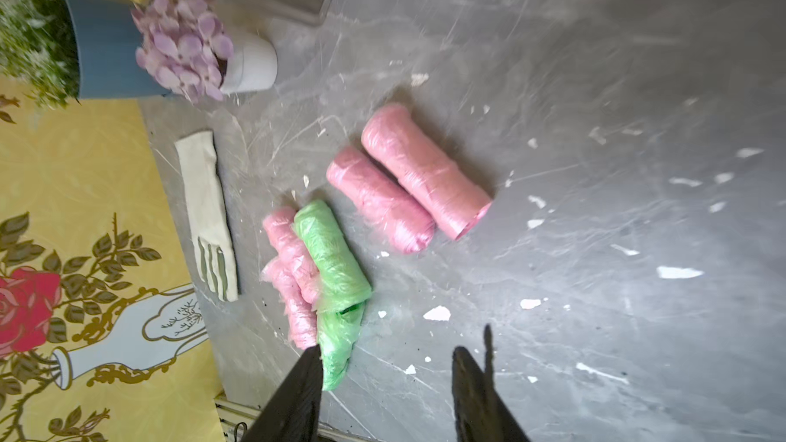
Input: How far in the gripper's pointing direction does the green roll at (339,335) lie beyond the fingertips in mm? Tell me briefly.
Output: 127 mm more.
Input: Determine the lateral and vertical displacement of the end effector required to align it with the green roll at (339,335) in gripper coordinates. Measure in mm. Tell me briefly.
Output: Go 38 mm to the left and 141 mm down.
